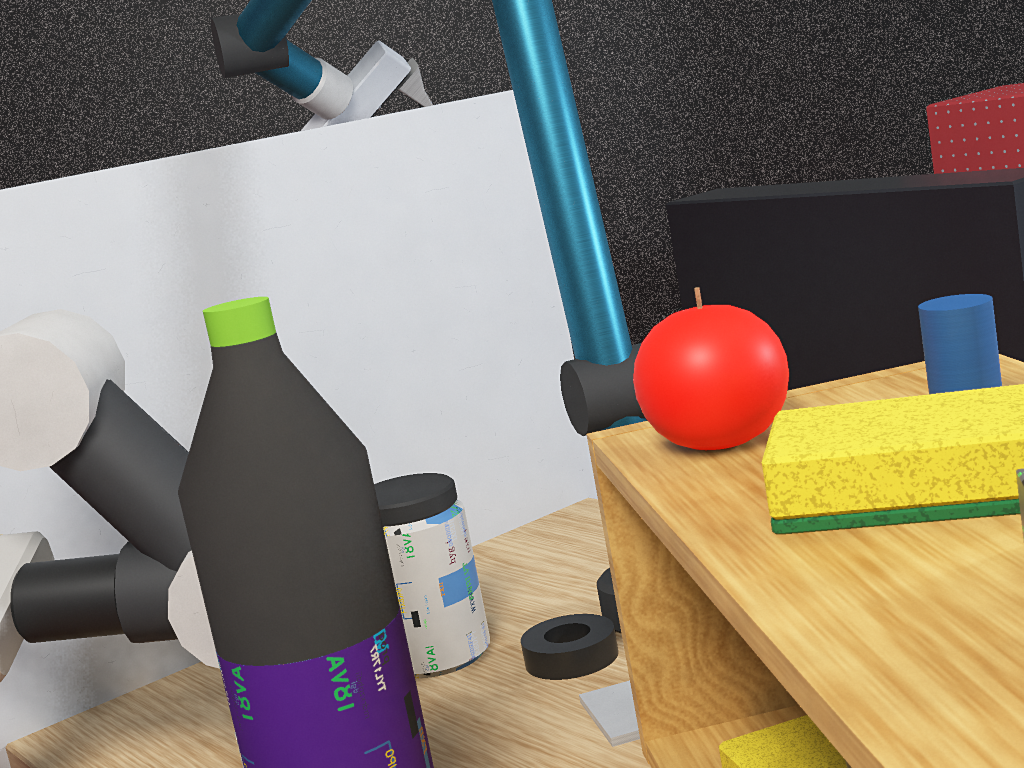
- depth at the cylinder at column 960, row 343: 0.649 meters
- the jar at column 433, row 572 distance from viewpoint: 0.961 meters
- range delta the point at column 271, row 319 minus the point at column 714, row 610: -0.153 meters
